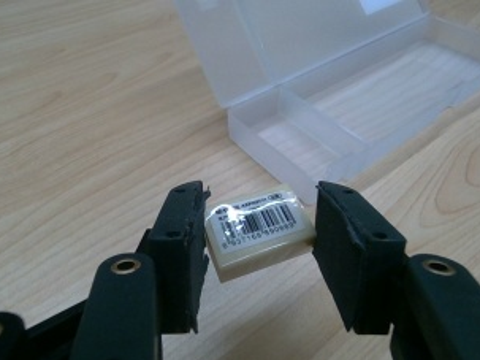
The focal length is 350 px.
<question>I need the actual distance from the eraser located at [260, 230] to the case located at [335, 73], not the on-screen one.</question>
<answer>about 19.0 centimeters</answer>
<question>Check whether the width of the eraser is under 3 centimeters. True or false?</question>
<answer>true</answer>
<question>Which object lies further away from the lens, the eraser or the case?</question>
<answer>the case</answer>
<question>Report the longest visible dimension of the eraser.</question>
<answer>about 2.9 centimeters</answer>
